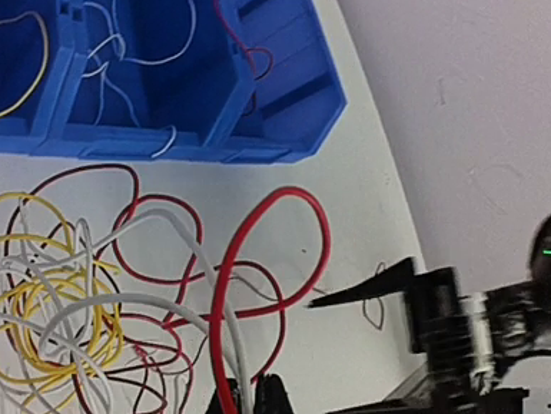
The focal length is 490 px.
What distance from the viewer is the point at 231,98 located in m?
0.381

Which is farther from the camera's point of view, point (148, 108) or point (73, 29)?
point (148, 108)

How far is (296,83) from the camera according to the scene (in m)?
0.522

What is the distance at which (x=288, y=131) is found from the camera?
535 mm

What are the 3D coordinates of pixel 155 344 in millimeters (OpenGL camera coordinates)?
(-96, -113, -380)

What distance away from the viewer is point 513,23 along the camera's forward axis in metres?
0.685

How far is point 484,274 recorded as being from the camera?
76.7 centimetres

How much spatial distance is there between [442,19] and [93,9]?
1.945 feet

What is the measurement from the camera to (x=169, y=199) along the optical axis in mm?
435

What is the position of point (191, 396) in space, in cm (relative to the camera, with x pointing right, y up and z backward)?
(-6.9, -16.2, -39.1)

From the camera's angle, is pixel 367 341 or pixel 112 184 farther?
pixel 367 341

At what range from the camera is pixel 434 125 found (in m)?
0.797

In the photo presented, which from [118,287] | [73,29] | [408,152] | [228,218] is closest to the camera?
[73,29]

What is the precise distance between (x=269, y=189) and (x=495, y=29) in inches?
18.90

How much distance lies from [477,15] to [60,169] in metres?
0.686

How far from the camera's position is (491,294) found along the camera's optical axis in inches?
13.40

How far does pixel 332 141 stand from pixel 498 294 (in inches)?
15.00

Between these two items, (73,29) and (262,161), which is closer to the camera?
(73,29)

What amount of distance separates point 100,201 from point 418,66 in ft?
2.042

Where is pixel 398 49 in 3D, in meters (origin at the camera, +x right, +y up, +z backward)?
(0.222, 0.275, -0.818)

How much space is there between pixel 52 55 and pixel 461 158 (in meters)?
0.679

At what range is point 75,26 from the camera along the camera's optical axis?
0.269 metres

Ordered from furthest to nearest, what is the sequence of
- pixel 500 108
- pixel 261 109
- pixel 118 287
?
pixel 500 108
pixel 261 109
pixel 118 287
